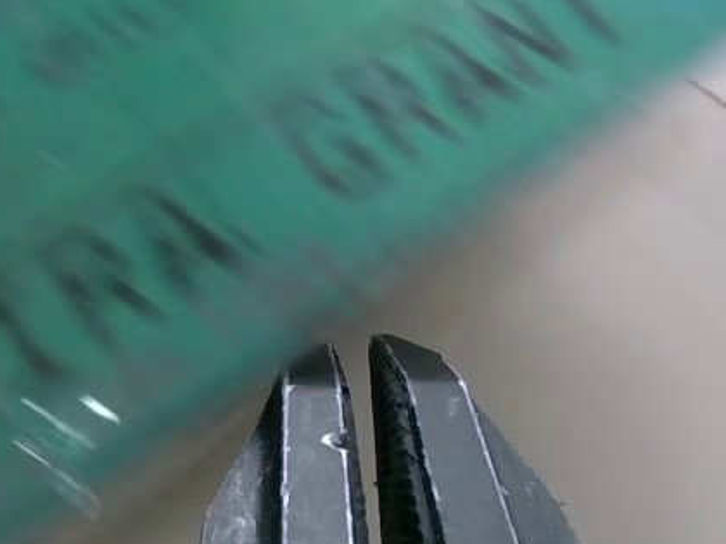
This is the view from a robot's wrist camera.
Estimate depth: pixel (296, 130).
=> Around 10.3 cm
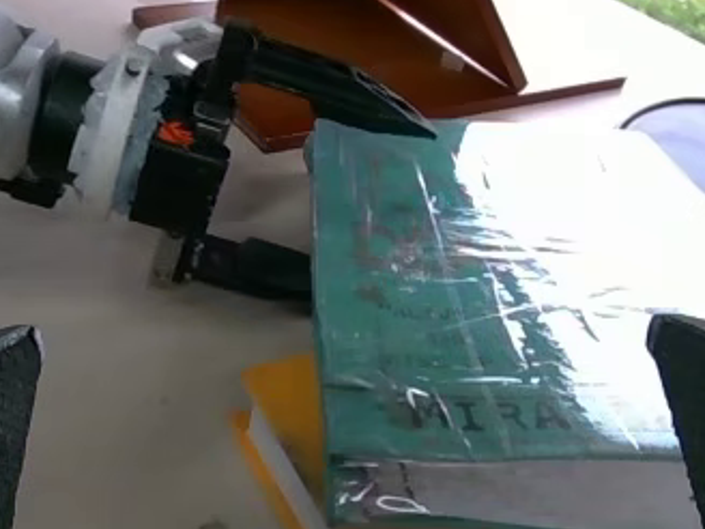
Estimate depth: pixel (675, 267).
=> Around 29.1 cm
